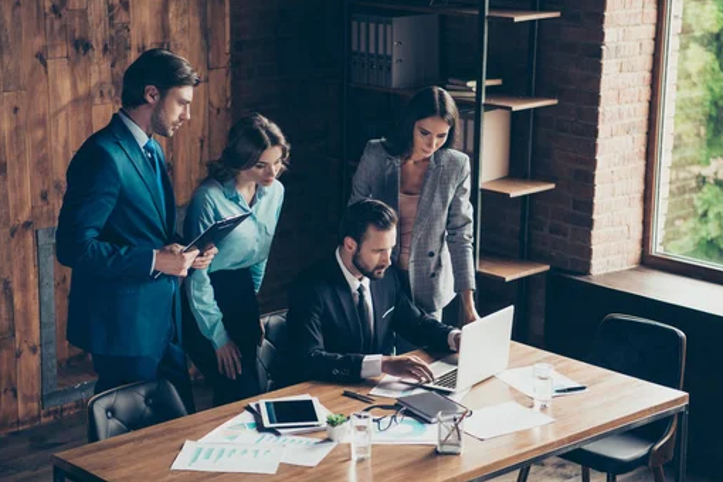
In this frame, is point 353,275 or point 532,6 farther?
point 532,6

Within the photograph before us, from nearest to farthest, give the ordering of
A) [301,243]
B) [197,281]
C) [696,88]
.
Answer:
[197,281] → [696,88] → [301,243]

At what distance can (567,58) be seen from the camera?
602 cm

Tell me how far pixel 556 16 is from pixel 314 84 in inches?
65.2

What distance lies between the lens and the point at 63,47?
584cm

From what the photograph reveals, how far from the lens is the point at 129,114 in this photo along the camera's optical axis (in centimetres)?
442

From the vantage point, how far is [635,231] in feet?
20.6

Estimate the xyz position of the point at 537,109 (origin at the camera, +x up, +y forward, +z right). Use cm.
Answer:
(66, 623, 89)

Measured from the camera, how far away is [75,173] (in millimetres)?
4300

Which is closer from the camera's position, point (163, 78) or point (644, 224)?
point (163, 78)

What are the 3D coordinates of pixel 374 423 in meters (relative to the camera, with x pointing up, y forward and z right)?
(-0.59, 3.98, 0.04)

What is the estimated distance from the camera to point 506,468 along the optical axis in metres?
3.79

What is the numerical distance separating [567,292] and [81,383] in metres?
2.49

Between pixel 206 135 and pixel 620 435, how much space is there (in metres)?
2.79

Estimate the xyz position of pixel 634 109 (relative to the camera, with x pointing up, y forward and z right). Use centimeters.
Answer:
(65, 609, 135)

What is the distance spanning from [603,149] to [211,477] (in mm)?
3128

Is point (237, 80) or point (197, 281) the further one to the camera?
point (237, 80)

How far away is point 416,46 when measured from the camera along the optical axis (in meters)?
6.42

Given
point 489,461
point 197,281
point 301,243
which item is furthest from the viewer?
point 301,243

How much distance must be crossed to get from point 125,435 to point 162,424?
0.44 ft

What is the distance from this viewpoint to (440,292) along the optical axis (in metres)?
5.31

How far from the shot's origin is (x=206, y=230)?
4.29m

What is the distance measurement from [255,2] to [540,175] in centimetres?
180
